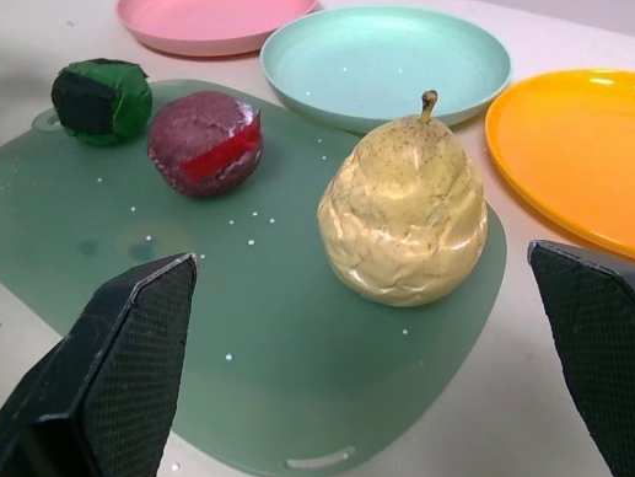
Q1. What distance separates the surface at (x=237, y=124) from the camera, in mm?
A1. 260 millimeters.

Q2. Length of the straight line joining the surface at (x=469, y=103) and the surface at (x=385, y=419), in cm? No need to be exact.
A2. 24 centimeters.

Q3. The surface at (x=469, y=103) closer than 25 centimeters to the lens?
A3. Nope.

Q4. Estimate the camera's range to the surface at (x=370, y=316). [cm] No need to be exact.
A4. 22 centimeters.

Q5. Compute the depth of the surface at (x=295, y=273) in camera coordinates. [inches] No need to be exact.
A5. 9 inches.

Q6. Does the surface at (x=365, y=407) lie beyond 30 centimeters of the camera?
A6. Nope.

